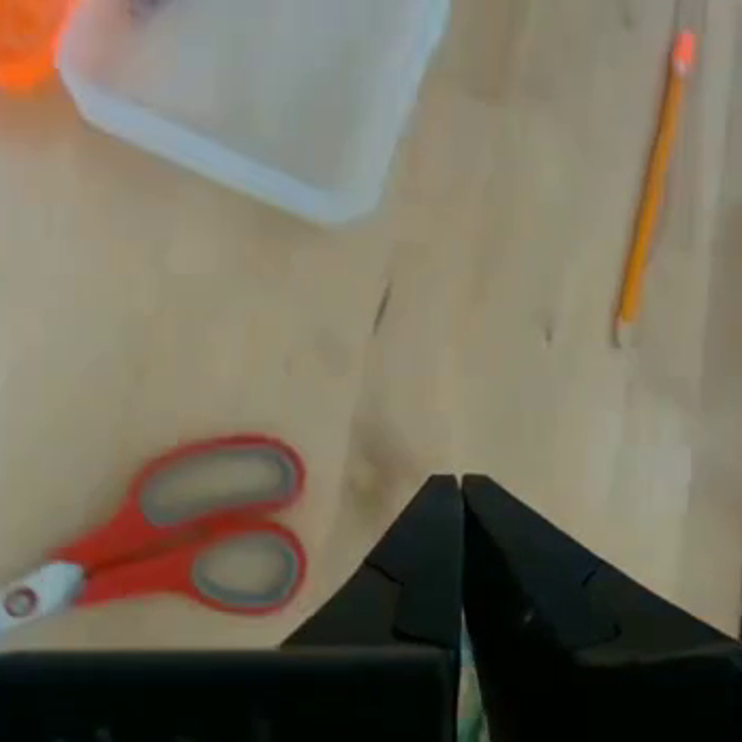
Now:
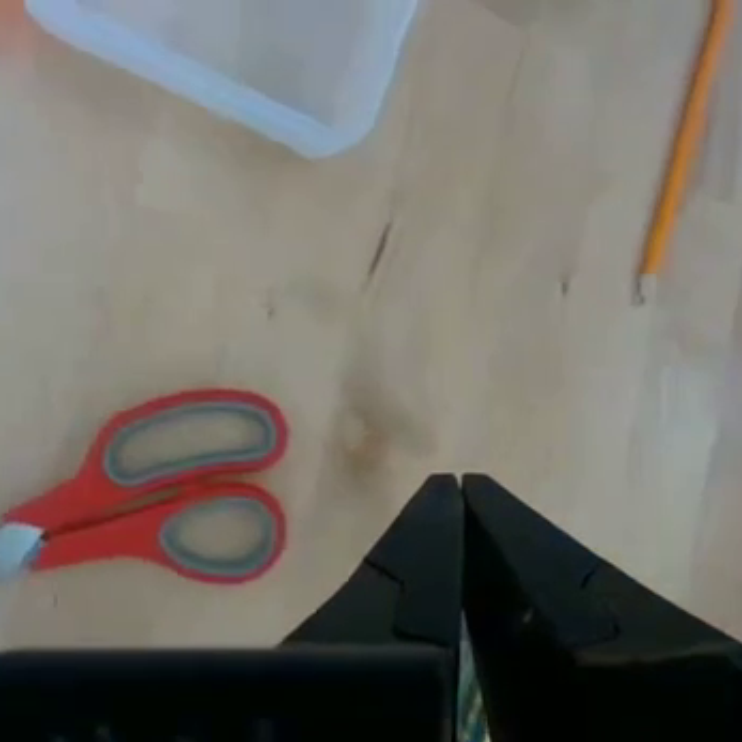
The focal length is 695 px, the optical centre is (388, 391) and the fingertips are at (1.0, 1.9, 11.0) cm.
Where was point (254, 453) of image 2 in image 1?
[275, 494]
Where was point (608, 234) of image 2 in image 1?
[585, 286]
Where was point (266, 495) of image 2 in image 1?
[286, 531]
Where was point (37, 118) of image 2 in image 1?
[78, 199]
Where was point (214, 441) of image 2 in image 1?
[239, 483]
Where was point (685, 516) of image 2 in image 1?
[669, 542]
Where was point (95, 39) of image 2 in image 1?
[132, 129]
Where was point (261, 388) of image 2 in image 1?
[281, 434]
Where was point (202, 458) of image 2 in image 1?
[228, 499]
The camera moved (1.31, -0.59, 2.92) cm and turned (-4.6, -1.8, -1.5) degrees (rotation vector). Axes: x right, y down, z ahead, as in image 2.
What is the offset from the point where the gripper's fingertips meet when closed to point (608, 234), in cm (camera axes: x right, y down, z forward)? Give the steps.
Same point in image 1: (585, 286)
Lens distortion: small
Corrected for the turn = (585, 286) rotated by (4.6, 1.8, 1.5) degrees = (616, 232)
Disparity in x = 616 - 608 = 8 px, too small to triangulate
Estimated depth ~ 32.7 cm
Right of the camera = (x - centre x) * depth / focal length = (608 - 388) * 32.7 / 695 = 10.4 cm
Down from the camera = (y - centre y) * depth / focal length = (234 - 391) * 32.7 / 695 = -7.4 cm
Offset = (right, down, depth) - fingertips = (10.4, -7.4, 32.7) - (1.0, 1.9, 11.0) = (9.4, -9.3, 21.7) cm
Would closing now pinch that exact spot? no
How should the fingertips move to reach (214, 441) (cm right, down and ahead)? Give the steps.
Same point in image 1: (239, 483)
Lens distortion: small
Corrected for the turn = (239, 483) rotated by (4.6, 1.8, 1.5) degrees = (261, 423)
Disparity in x = 261 - 214 = 47 px
Pixels from centre = 261 - 388 = -127 px
Depth = (focal length * move right - pixels from centre * move ahead) / disparity = (695 * 1.31 - (-127) * 2.92) / 47 = (910.45 - (-370.84)) / 47 = 1281.29 / 47 = 27.3 cm
Right of the camera = (x - centre x) * depth / focal length = (214 - 388) * 27.3 / 695 = -6.8 cm
Down from the camera = (y - centre y) * depth / focal length = (441 - 391) * 27.3 / 695 = 2.0 cm
Offset = (right, down, depth) - fingertips = (-6.8, 2.0, 27.3) - (1.0, 1.9, 11.0) = (-7.8, 0.1, 16.3) cm
Would closing now pinch that exact spot? no
